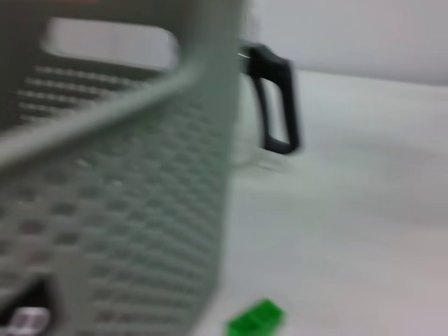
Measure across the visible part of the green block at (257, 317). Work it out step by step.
Actual span: about 2.8 cm
Edges: (236, 317), (283, 317)
Span in pixels = 283 - 236 = 47 px
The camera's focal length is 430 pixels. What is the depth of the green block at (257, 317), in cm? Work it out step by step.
Distance = focal length * actual span / span in pixels = 430 * 2.8 / 47 = 25.6 cm
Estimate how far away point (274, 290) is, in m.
0.281
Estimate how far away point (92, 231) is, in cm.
13.4
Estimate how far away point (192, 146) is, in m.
0.180
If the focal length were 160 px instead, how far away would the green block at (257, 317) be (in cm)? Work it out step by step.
Distance = focal length * actual span / span in pixels = 160 * 2.8 / 47 = 9.5 cm
